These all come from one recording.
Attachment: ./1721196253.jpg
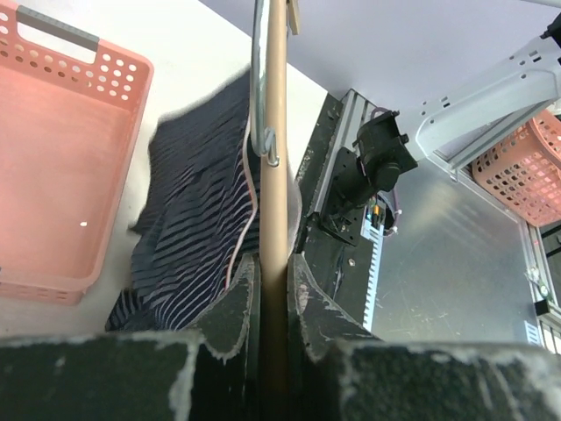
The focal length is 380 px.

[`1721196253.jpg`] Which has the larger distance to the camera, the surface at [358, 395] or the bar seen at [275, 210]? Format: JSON {"answer": "bar seen at [275, 210]"}
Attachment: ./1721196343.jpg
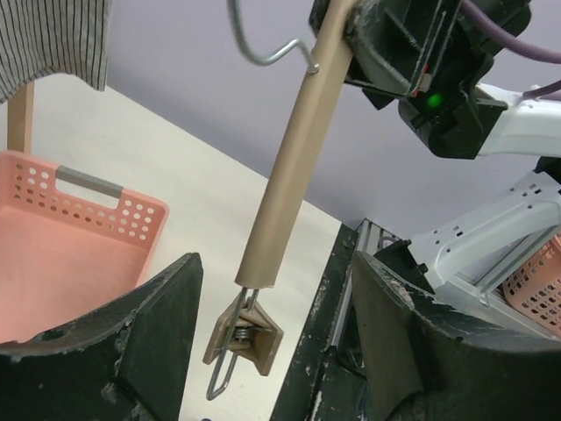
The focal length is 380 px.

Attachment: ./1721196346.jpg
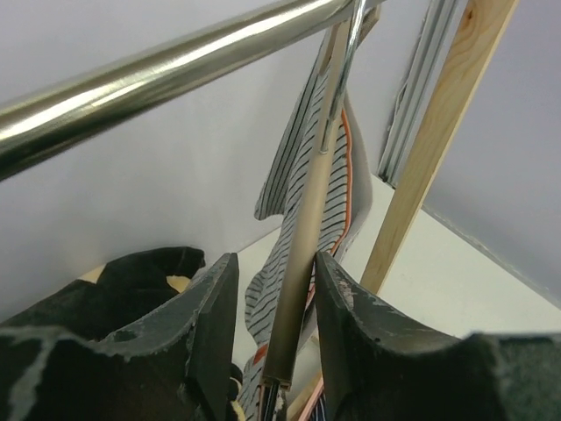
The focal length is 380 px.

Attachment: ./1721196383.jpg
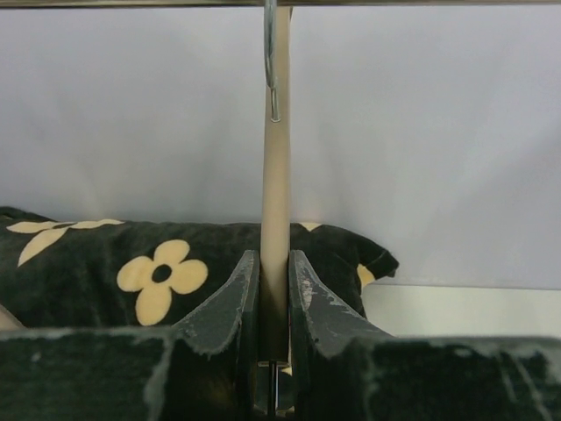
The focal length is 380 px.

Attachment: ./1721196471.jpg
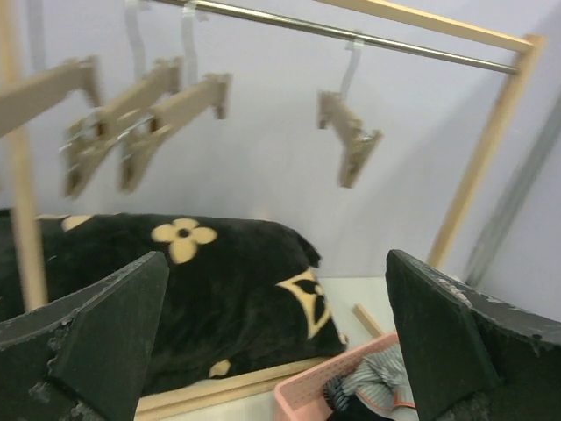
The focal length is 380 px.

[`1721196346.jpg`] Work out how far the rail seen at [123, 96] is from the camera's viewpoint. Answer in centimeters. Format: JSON {"answer_cm": 6.6}
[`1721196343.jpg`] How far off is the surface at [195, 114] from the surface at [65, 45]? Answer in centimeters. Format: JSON {"answer_cm": 55.4}
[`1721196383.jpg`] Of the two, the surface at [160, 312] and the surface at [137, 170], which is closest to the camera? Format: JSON {"answer": "surface at [160, 312]"}
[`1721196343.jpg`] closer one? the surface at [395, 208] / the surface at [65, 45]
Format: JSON {"answer": "surface at [65, 45]"}
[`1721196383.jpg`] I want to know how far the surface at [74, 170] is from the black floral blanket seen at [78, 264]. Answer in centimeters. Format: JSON {"answer_cm": 16.9}
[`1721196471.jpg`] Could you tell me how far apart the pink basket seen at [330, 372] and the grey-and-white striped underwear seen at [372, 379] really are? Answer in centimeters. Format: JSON {"answer_cm": 7.0}
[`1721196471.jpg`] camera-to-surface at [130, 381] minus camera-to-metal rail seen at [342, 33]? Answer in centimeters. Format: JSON {"answer_cm": -27.3}
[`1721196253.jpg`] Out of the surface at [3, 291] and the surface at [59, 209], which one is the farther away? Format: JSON {"answer": "surface at [59, 209]"}
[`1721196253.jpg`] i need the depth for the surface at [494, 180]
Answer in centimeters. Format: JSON {"answer_cm": 86.3}
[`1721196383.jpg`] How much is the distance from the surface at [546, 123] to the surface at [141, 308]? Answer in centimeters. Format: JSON {"answer_cm": 54.5}
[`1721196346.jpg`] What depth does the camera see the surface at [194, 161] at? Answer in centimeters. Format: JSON {"answer_cm": 52.5}
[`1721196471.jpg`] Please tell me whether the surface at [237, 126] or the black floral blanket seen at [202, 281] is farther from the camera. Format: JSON {"answer": "surface at [237, 126]"}
